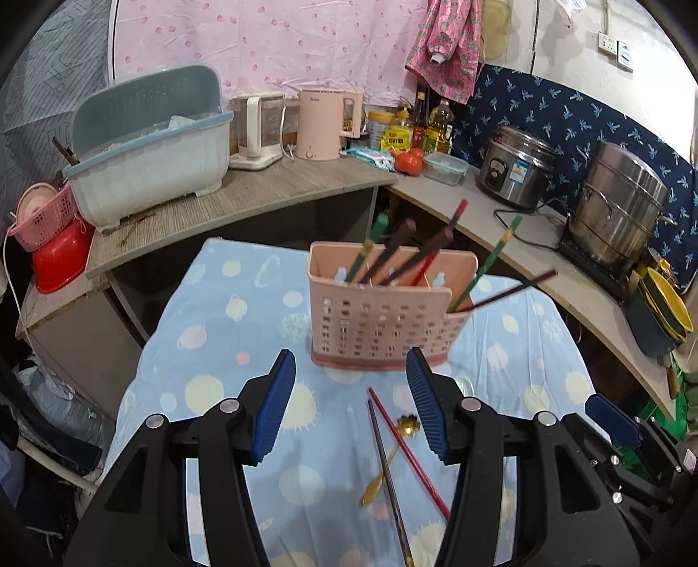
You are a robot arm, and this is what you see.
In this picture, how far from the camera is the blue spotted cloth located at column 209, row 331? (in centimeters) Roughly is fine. 34 cm.
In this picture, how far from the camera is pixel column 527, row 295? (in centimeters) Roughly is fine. 45 cm.
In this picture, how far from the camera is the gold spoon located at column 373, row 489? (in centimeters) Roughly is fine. 22 cm.
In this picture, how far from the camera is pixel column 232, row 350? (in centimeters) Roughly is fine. 33 cm.
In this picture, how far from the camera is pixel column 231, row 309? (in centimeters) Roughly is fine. 37 cm.
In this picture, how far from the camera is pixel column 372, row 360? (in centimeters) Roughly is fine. 32 cm.
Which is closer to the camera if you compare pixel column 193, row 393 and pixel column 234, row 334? Pixel column 193, row 393.
